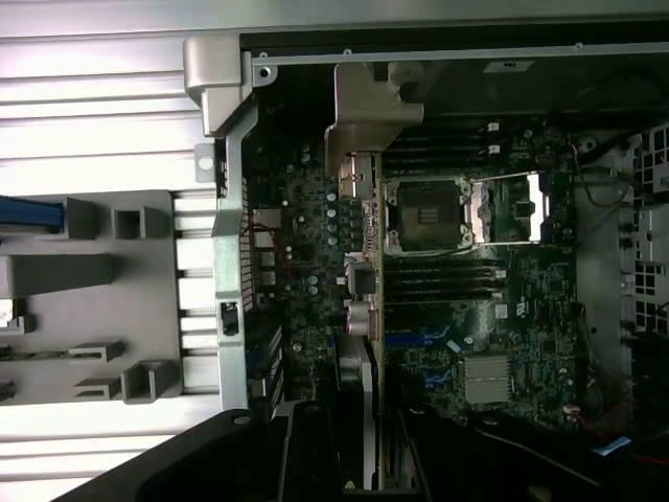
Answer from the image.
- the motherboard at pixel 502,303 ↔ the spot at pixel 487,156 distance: 14 cm.
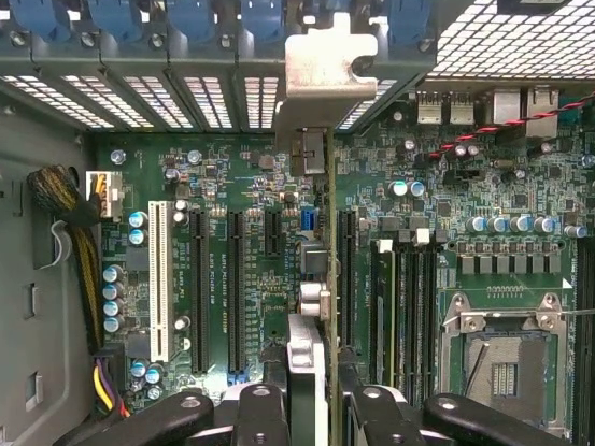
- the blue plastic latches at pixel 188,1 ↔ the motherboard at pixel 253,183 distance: 13 cm.
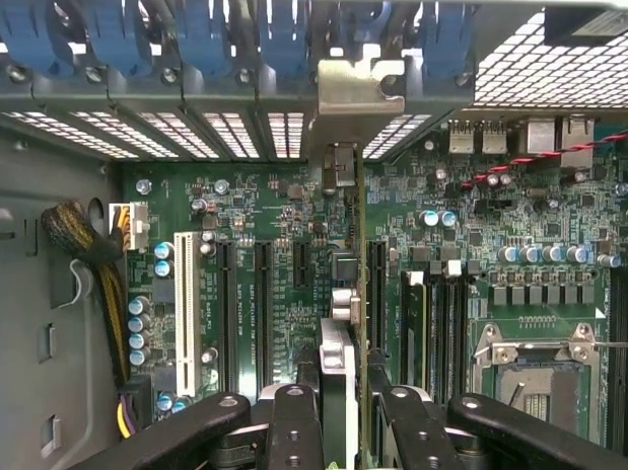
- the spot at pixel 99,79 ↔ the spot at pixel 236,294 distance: 14 cm.
